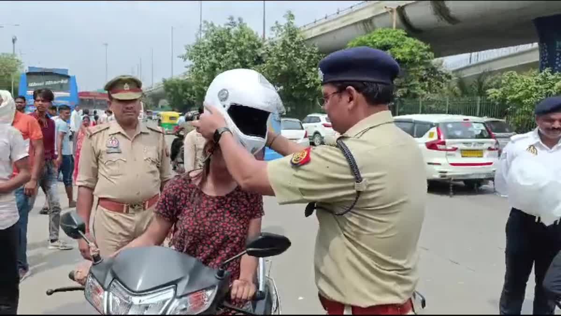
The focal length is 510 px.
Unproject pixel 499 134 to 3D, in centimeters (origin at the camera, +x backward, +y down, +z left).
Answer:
(-1278, -60, -549)

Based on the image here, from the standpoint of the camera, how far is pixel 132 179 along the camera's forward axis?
340cm

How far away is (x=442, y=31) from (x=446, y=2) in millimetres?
3308

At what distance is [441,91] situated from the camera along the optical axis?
22766mm

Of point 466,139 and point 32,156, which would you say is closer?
point 32,156

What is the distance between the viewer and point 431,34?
25.3m

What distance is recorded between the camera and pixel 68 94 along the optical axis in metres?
21.4

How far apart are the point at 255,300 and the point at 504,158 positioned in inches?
99.2

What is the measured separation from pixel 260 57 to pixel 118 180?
27.0 m

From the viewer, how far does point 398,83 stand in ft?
69.7

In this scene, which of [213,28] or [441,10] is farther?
[213,28]

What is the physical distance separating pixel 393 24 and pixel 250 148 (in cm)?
2307

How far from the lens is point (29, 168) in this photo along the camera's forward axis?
3738mm

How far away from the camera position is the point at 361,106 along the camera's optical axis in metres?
1.71

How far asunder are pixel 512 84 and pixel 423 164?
545 inches

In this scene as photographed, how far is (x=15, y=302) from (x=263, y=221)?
442cm

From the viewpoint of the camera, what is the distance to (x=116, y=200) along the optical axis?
338 centimetres

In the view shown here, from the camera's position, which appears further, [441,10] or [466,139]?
[441,10]

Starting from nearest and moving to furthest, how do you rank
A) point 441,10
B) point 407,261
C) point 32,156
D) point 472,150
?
point 407,261 < point 32,156 < point 472,150 < point 441,10

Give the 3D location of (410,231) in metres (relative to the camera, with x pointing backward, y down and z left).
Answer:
(-1.66, 0.24, -0.42)

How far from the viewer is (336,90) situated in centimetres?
173

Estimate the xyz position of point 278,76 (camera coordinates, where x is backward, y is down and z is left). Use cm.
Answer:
(-2700, -430, 11)

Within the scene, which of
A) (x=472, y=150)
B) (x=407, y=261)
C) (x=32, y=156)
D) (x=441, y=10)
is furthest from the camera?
(x=441, y=10)
